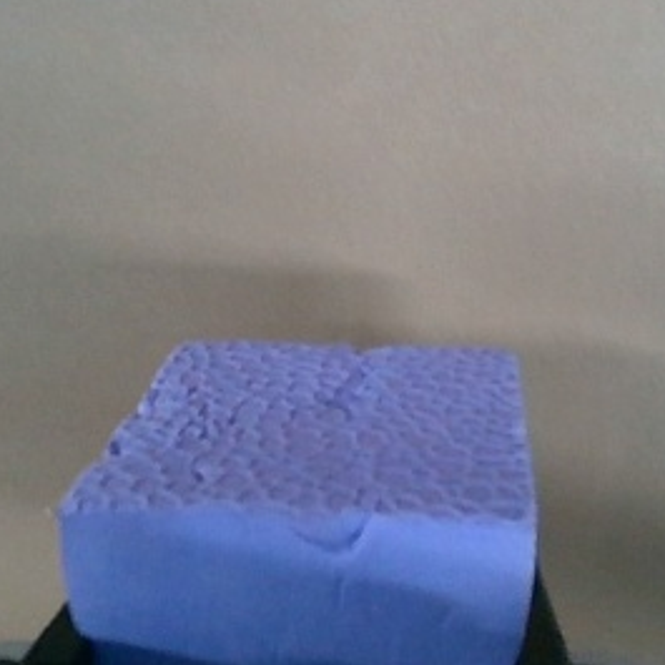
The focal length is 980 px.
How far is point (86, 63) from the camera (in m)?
0.215
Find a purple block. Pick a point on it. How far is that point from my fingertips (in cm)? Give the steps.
Where the fingertips would meet: pixel (318, 626), depth ≈ 16.4 cm
Purple block: pixel (297, 538), depth ≈ 11.7 cm
Forward = object depth − fingertip depth = 11.7 − 16.4 = -4.7 cm
Right of the fingertips ≈ 0.0 cm
Down from the fingertips ≈ -2.9 cm
Distance = √(forward² + right² + down²) = √((-4.7)² + 0.0² + (-2.9)²) = 5.5 cm
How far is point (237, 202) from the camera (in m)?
0.220
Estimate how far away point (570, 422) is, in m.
0.226
